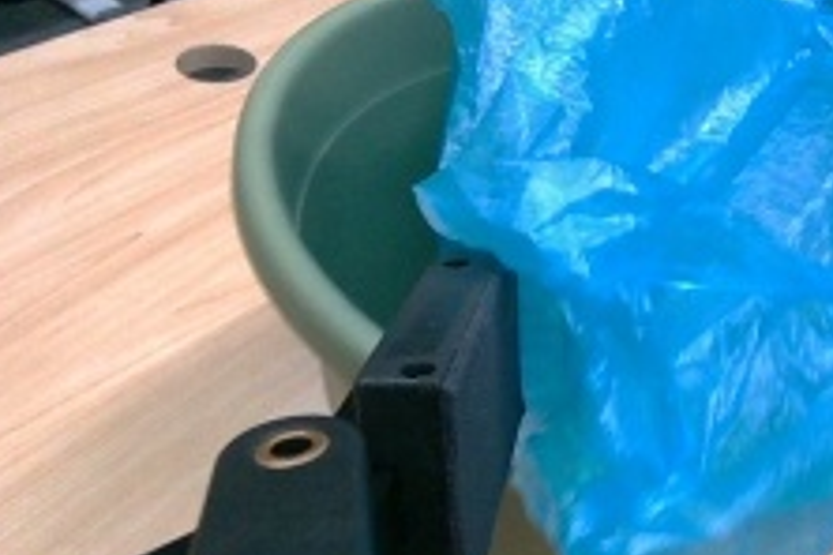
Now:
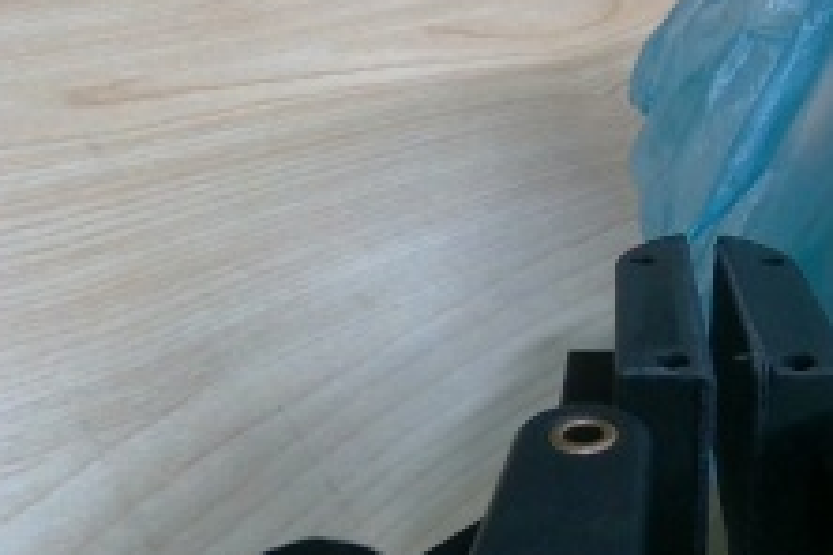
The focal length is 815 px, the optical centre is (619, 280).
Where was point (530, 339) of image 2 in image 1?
hidden
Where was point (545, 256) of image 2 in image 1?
hidden
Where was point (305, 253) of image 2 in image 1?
[112, 516]
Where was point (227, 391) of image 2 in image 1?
out of view
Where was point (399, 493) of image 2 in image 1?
out of view
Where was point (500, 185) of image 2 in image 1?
[253, 406]
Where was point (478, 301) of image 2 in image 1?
hidden
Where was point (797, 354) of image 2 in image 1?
on the gripper
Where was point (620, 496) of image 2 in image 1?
on the gripper
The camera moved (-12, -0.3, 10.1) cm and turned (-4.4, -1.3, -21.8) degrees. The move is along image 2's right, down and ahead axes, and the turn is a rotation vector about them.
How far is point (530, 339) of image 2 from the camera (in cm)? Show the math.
In image 1: hidden, so can't triangulate
Depth by eye ≈ 23.6 cm
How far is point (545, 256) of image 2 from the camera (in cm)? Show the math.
In image 1: hidden, so can't triangulate
Depth by eye ≈ 25.5 cm
